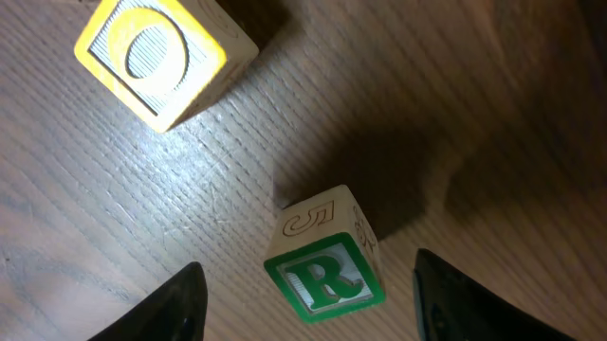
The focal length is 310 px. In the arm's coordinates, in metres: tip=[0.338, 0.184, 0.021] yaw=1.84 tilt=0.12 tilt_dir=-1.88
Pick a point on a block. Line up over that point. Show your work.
Block: pixel (321, 264)
Going straight down, the gripper lands at: (300, 280)
Offset right in the image ≈ 0.006 m
Offset up in the image ≈ 0.007 m
Image right, in the arm's axes = (cos(yaw), sin(yaw)) = (cos(1.84), sin(1.84)) = (-0.266, 0.964)
Image up, in the arm's axes = (-sin(yaw), cos(yaw)) = (-0.964, -0.266)
Move = offset right · image right + offset up · image up = 0.006 · (-0.266, 0.964) + 0.007 · (-0.964, -0.266) = (-0.008, 0.004) m
New position = tip + move = (0.338, 0.184) + (-0.008, 0.004) = (0.330, 0.188) m
Distance to move = √((-0.008)² + 0.004²) = 0.009 m
Lined up before the move (within 0.02 m)? 0.009 < 0.02, so yes
